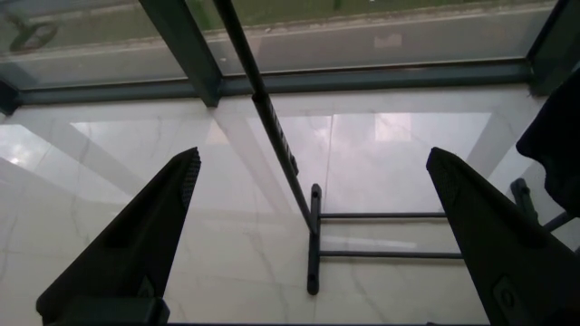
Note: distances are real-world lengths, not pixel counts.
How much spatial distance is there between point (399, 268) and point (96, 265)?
1.00m

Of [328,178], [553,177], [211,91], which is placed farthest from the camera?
[211,91]

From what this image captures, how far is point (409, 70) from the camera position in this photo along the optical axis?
4.170ft

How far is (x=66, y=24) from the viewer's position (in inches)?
50.59

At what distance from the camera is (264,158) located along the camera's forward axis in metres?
1.28

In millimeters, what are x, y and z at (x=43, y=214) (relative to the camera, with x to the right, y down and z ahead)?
(-1123, 239, 1354)

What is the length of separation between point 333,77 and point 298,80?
160 millimetres

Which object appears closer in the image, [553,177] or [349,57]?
[553,177]

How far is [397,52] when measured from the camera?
1226 millimetres

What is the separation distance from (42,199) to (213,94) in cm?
95.4

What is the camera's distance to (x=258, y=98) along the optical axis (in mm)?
478

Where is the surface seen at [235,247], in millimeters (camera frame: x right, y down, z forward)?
(-198, 322, 1118)

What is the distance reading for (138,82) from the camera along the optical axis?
1.54m

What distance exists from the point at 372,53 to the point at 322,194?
2.061 ft

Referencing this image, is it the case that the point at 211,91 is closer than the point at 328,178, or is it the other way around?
the point at 328,178

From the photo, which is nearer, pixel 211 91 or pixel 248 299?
pixel 248 299

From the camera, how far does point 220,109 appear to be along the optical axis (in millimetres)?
1446

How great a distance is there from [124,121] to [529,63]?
1.86 meters

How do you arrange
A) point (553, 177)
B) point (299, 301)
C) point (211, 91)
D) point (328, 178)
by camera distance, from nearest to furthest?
1. point (553, 177)
2. point (299, 301)
3. point (328, 178)
4. point (211, 91)

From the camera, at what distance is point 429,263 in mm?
959

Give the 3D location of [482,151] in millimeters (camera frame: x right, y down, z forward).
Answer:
(724, -40, 1092)

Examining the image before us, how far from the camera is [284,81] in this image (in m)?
1.37

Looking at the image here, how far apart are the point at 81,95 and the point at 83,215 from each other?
2.282 feet
